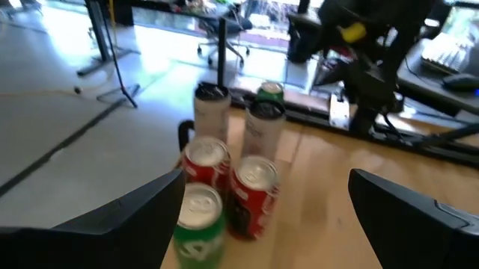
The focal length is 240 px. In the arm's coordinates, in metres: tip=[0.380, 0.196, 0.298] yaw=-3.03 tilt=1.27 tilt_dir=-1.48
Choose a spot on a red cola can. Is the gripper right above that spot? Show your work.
Red cola can: pixel (205, 161)
Spot straight below the gripper: below the picture
Error right in the picture ≈ -0.046 m
Error up in the picture ≈ 0.151 m
Picture right, in the arm's axes = (cos(yaw), sin(yaw)) = (cos(-3.03), sin(-3.03)) = (-0.994, -0.111)
Picture up, in the arm's axes = (-sin(yaw), cos(yaw)) = (0.111, -0.994)
Move = error right × picture right + error up × picture up = -0.046 × (-0.994, -0.111) + 0.151 × (0.111, -0.994) = (0.062, -0.145) m
Goal = tip + move = (0.380, 0.196) + (0.062, -0.145) = (0.442, 0.051) m
Distance to move = √(0.062² + (-0.145)²) = 0.158 m
Lined up (within 0.02 m)? 0.158 ≥ 0.02, so no
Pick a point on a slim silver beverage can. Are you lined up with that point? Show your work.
Slim silver beverage can: pixel (212, 96)
Spot straight below the gripper: below the picture
Error right in the picture ≈ -0.049 m
Error up in the picture ≈ 0.256 m
Picture right, in the arm's axes = (cos(yaw), sin(yaw)) = (cos(-3.03), sin(-3.03)) = (-0.994, -0.111)
Picture up, in the arm's axes = (-sin(yaw), cos(yaw)) = (0.111, -0.994)
Move = error right × picture right + error up × picture up = -0.049 × (-0.994, -0.111) + 0.256 × (0.111, -0.994) = (0.077, -0.249) m
Goal = tip + move = (0.380, 0.196) + (0.077, -0.249) = (0.457, -0.053) m
Distance to move = √(0.077² + (-0.249)²) = 0.261 m
Lined up (within 0.02 m)? 0.261 ≥ 0.02, so no
